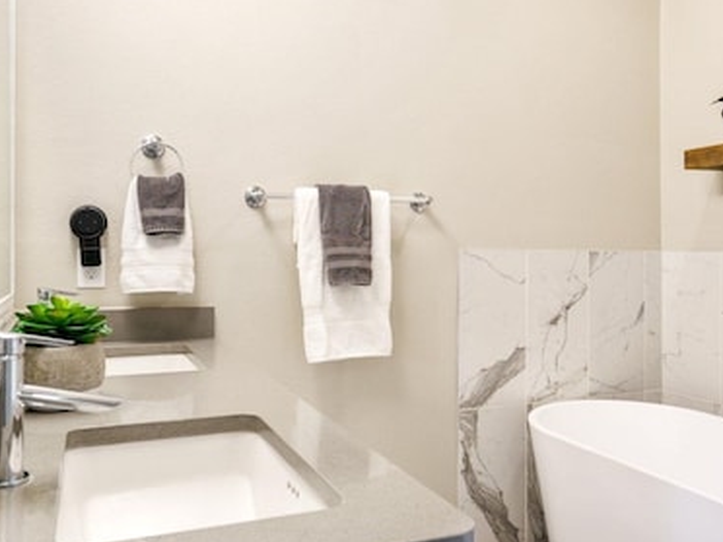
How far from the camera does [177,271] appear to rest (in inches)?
87.2

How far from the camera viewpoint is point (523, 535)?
9.08 ft

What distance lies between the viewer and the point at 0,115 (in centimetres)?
185

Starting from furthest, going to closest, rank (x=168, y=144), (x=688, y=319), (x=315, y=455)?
1. (x=688, y=319)
2. (x=168, y=144)
3. (x=315, y=455)

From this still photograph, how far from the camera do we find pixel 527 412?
2.75 m

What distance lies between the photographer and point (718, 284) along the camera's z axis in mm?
2706

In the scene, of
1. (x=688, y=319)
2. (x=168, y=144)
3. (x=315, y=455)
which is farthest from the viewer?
(x=688, y=319)

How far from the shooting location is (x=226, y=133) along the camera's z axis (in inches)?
93.3

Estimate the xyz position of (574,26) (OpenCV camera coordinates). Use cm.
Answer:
(86, -99, 280)

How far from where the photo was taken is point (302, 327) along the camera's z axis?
8.04 feet

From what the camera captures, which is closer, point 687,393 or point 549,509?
point 549,509

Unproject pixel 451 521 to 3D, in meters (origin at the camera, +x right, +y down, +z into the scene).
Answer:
(0.10, 0.28, 0.80)

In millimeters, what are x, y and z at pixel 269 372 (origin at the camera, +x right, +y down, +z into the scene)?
(-286, 321, 2400)

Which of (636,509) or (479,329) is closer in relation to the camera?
(636,509)

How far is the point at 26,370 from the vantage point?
4.32 feet

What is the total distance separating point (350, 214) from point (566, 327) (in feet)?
3.43

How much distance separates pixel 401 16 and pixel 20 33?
119cm

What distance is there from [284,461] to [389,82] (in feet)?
5.61

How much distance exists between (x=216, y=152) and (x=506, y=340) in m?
1.25

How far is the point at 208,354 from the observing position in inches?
82.3

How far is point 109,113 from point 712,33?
2.23 metres

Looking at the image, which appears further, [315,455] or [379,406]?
[379,406]

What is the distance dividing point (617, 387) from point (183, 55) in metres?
2.06
